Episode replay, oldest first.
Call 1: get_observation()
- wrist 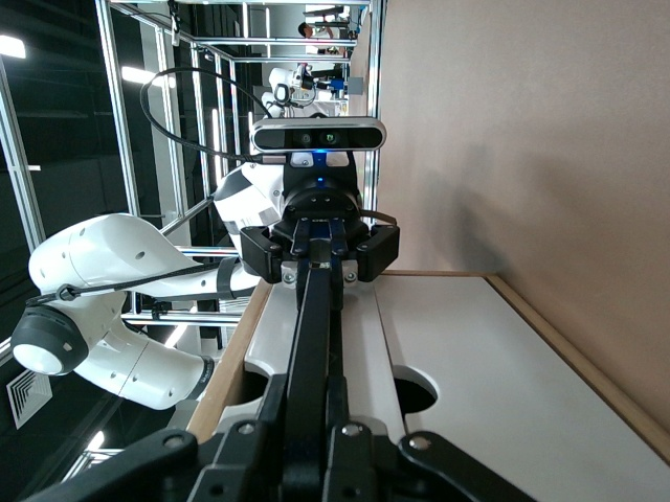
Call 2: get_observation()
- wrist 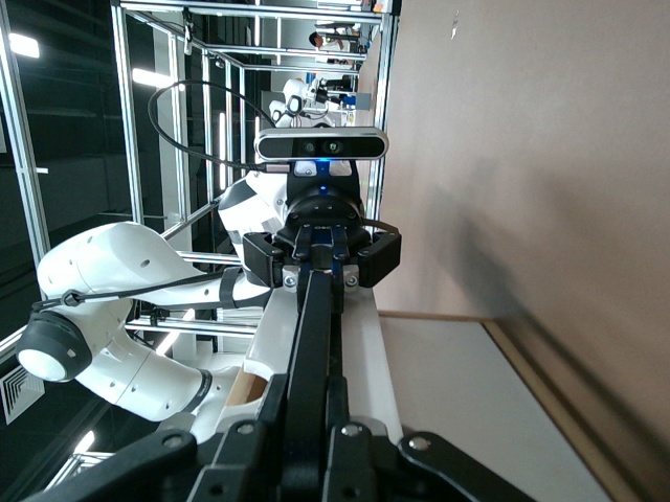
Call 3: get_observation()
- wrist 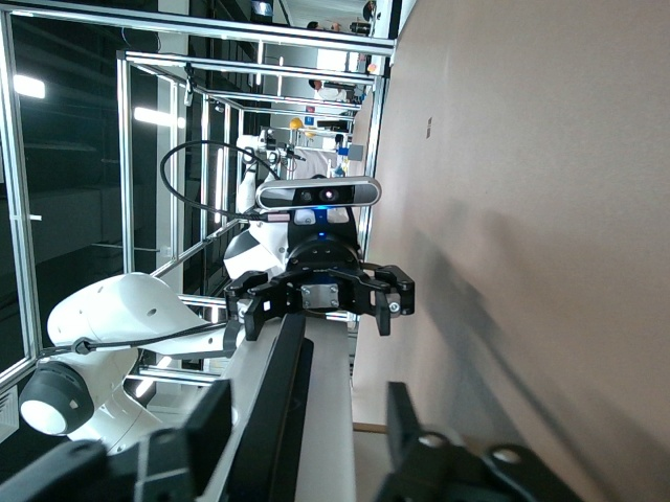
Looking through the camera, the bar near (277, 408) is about 17.5 centimetres away.
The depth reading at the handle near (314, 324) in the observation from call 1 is 17.4 centimetres.
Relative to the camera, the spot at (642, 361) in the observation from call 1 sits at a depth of 19.1 centimetres.
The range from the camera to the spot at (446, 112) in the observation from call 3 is 51.3 centimetres.
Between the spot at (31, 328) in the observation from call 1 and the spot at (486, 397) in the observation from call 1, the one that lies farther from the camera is the spot at (31, 328) in the observation from call 1.
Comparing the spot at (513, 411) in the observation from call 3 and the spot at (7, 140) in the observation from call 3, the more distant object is the spot at (7, 140) in the observation from call 3.
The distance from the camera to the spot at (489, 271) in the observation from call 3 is 33.3 centimetres.
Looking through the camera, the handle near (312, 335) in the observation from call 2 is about 17.3 centimetres away.
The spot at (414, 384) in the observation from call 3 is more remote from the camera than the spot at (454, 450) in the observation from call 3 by 44.8 centimetres.
